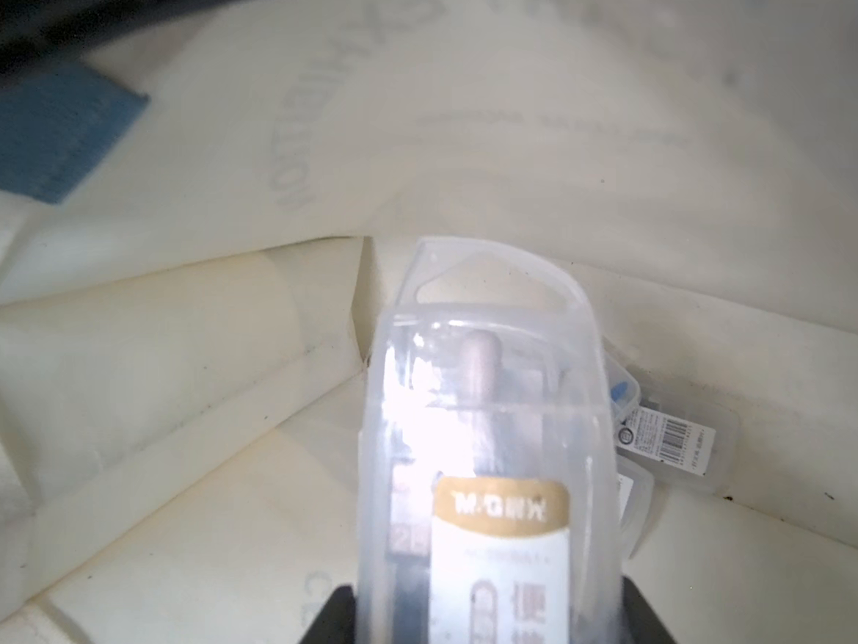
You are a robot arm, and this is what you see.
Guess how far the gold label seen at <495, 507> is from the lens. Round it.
7 cm

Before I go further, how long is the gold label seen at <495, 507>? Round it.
2 cm

